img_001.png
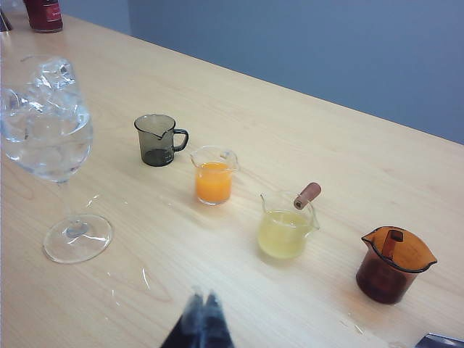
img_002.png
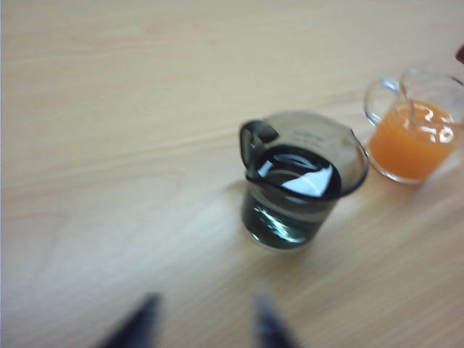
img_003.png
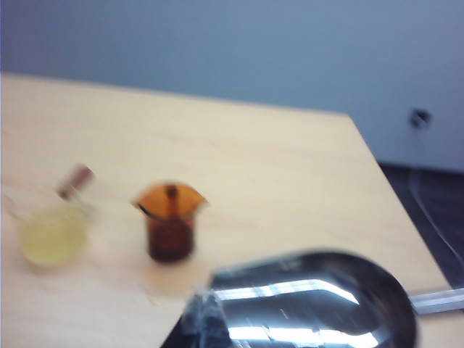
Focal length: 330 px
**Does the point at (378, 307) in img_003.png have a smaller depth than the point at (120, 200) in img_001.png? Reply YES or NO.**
YES

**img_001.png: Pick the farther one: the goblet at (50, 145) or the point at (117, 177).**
the point at (117, 177)

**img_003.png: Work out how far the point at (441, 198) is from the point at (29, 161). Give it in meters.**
2.064 m

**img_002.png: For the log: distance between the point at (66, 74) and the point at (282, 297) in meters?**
0.238 m

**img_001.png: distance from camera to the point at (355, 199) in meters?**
0.484 m

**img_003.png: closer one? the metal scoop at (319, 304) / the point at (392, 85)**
the metal scoop at (319, 304)

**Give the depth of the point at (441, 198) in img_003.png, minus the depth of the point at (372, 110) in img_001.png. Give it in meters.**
0.273 m

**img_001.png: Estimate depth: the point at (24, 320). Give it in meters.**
0.303 m

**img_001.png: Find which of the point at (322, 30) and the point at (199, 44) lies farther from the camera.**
the point at (199, 44)

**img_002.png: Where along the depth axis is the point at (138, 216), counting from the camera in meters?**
0.195 m

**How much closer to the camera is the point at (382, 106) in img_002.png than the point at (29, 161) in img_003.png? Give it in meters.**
0.158 m

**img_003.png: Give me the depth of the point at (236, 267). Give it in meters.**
0.338 m

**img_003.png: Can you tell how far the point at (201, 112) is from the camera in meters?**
0.651 m

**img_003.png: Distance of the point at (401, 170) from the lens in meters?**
2.036 m

